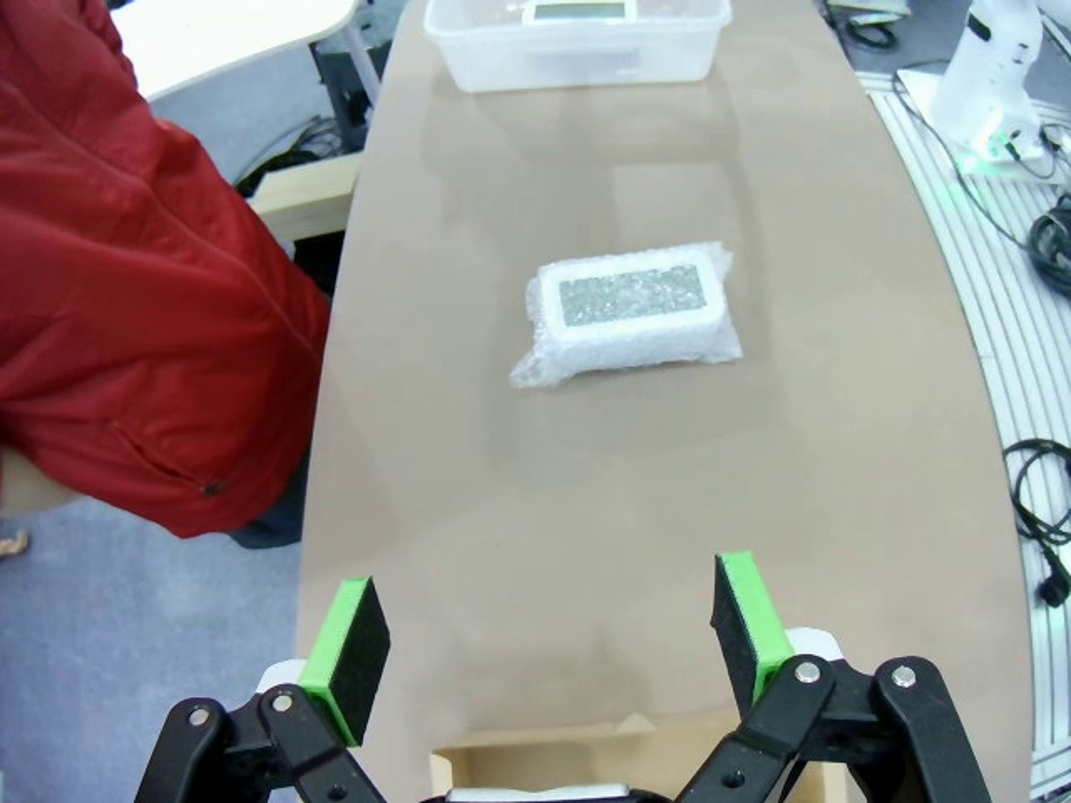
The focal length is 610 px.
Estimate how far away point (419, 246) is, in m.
0.560
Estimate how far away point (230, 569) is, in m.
1.442
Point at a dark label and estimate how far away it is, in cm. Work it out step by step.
Pixel: (633, 313)
Edges: (563, 304), (700, 285)
Size in the image = √((700 − 563)² + (304 − 285)²) = 138 px
Physical size ≈ 10.8 cm
Depth = focal length × physical size / size in the image = 610 × 10.8 / 138 = 47.7 cm
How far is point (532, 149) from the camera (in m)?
0.593
